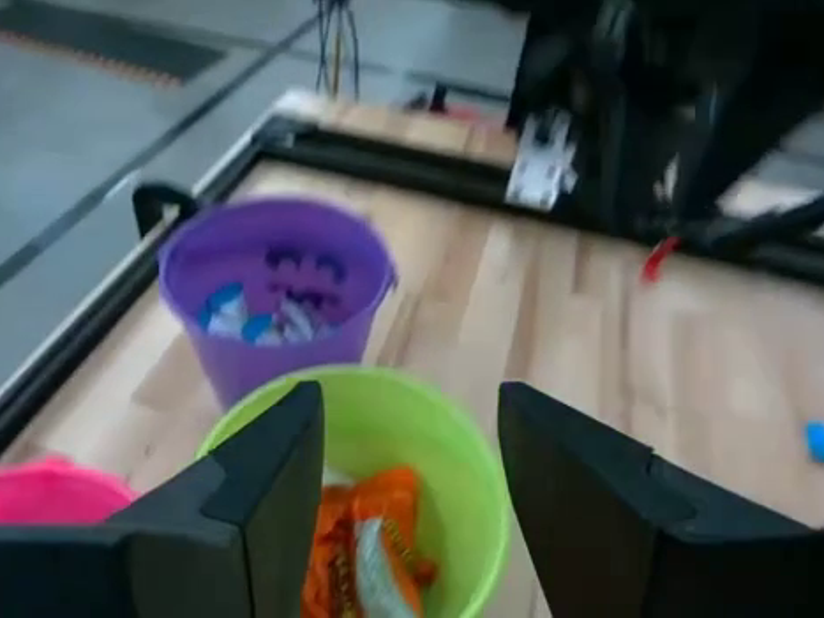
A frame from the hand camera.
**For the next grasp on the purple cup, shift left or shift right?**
left

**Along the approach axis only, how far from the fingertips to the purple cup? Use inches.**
12.2

